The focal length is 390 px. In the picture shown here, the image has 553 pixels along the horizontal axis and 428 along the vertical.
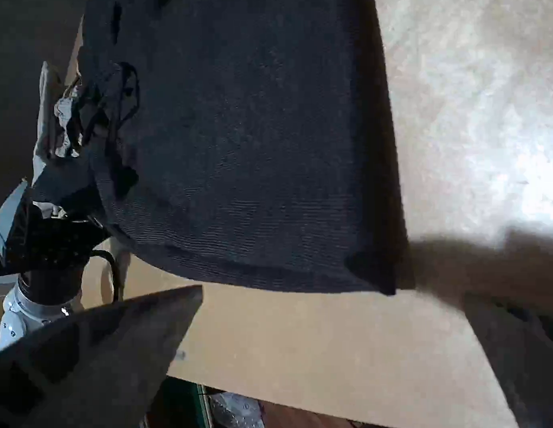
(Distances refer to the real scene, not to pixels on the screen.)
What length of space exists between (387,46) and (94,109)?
40.7cm

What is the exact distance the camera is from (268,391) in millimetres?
229

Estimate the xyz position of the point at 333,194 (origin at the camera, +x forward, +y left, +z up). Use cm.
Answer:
(14.8, -2.1, 0.7)

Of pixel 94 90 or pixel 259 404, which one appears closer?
pixel 94 90

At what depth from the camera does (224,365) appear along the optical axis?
0.28 metres

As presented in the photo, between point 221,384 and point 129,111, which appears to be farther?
point 129,111

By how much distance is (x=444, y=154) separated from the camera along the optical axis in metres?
0.12

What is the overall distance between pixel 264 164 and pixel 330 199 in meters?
0.06

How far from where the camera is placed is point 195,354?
317mm

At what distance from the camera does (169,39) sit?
28.7 cm

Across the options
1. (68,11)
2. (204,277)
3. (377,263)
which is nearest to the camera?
(377,263)

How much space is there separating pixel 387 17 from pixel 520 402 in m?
0.13

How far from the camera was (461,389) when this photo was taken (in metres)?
0.12

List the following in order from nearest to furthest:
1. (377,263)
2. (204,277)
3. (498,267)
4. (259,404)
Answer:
(498,267) < (377,263) < (204,277) < (259,404)

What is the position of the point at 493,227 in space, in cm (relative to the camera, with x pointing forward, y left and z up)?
(11.1, -6.5, -0.5)

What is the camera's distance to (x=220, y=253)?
21.8cm

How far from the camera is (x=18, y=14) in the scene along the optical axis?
123.9 centimetres

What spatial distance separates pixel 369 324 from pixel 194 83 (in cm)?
18.6

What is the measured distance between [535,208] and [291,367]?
151mm

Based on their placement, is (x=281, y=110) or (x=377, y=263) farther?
(x=281, y=110)

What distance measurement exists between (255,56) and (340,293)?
124 mm

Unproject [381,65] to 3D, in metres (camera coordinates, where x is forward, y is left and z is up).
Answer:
(0.140, -0.039, 0.056)

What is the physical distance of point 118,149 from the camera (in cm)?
37.9
